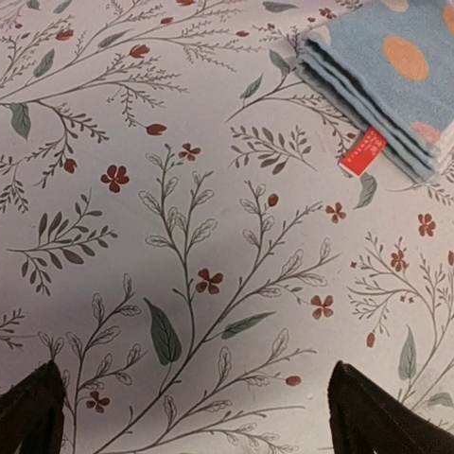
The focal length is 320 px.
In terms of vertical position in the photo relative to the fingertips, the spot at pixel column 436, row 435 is further down.
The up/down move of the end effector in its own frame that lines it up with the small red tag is 4 centimetres up.
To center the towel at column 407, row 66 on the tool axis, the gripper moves 16 centimetres to the right and 11 centimetres up.
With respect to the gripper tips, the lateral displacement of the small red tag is 10 centimetres to the right.
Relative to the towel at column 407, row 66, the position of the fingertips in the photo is lower.
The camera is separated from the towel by 19 centimetres.
